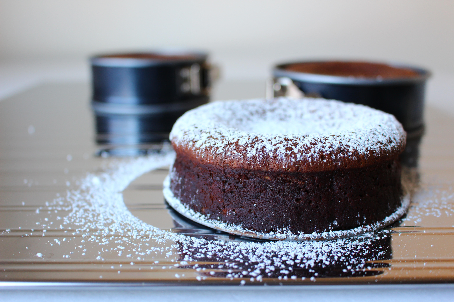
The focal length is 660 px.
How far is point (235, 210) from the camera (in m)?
0.338
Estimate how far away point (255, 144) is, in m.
0.329
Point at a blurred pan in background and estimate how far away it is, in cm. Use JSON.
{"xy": [361, 90], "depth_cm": 49.4}
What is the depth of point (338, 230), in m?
0.335
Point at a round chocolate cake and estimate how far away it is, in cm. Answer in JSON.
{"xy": [288, 166], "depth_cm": 32.5}
